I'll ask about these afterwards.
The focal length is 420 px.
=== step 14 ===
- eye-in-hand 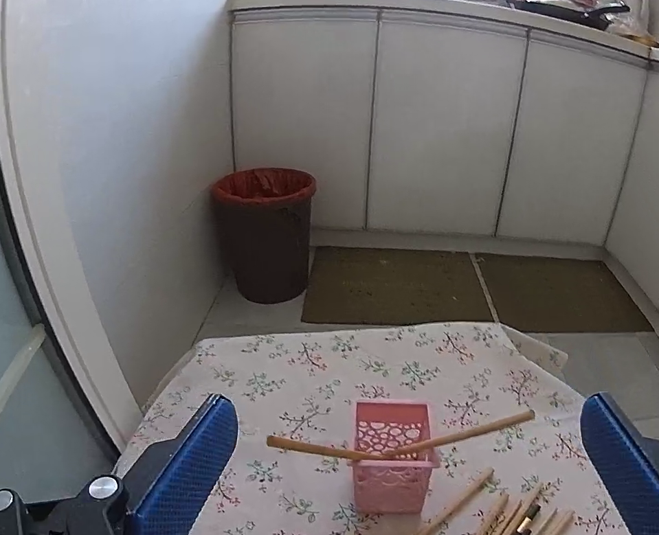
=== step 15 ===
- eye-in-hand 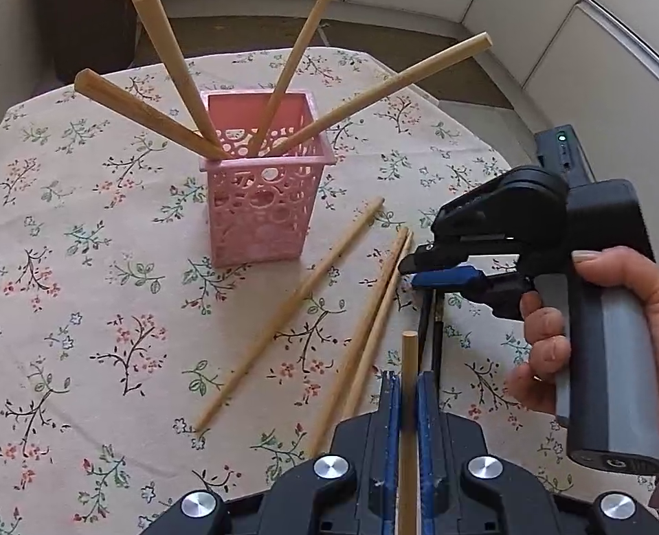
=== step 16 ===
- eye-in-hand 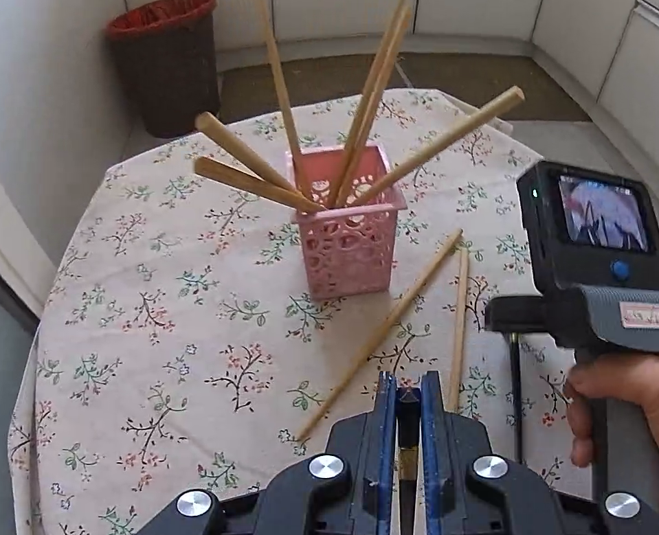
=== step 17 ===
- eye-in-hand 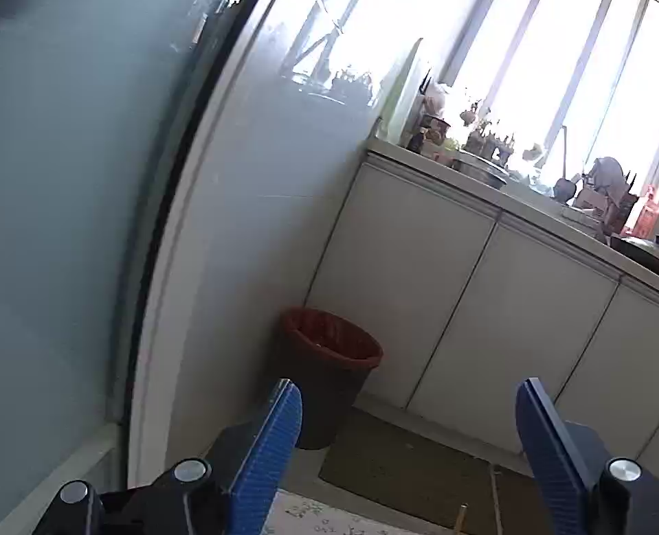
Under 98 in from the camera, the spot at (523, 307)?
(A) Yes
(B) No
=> (A)
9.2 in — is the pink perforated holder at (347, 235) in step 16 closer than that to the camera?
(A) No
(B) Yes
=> (A)
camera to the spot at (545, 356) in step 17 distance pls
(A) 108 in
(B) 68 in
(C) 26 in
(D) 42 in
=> (D)
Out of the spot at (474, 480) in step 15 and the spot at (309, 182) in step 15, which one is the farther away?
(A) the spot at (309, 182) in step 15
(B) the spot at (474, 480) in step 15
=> (A)
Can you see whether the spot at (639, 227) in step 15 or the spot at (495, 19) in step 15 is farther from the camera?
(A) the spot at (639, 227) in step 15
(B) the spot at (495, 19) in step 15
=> (B)
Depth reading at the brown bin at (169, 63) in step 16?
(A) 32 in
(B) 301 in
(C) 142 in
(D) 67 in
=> (A)
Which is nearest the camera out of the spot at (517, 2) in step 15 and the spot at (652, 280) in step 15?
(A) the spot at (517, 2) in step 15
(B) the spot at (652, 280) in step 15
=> (B)
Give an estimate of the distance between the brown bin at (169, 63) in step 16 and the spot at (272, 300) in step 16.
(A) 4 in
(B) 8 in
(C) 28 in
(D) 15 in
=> (C)
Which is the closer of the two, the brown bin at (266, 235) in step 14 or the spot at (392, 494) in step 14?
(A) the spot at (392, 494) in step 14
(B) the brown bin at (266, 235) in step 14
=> (A)
